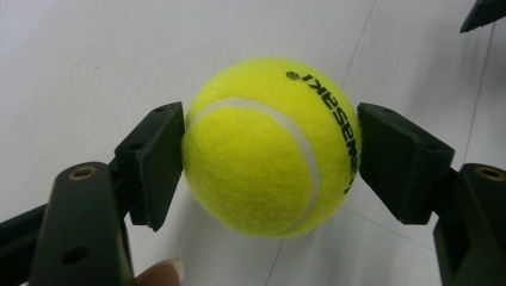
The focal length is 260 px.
> How far should the jaws open to grab the tennis ball? [m] Format: JSON
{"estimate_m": 0.066}
> Work out how far the tennis ball is from the camera's viewpoint. [m] Format: JSON
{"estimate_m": 0.082}
